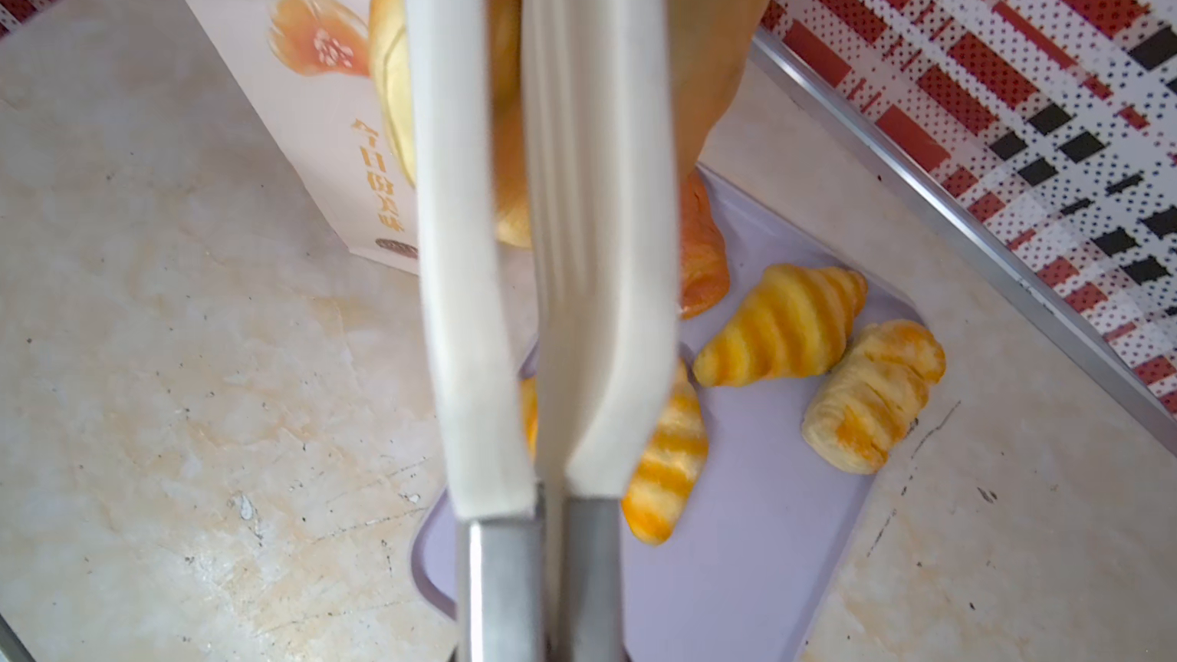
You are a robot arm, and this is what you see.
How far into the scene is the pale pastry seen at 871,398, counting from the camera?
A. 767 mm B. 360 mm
B
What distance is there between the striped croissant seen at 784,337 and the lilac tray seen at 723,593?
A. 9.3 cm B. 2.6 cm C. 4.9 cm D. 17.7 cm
D
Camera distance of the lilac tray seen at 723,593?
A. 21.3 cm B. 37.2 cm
B
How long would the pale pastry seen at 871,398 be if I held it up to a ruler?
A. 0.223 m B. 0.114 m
B
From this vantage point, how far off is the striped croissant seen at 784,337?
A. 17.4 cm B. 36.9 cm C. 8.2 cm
B
